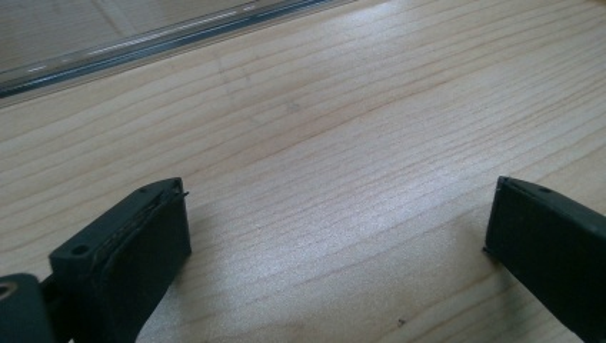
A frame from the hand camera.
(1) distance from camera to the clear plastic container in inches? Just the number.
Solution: 5.4
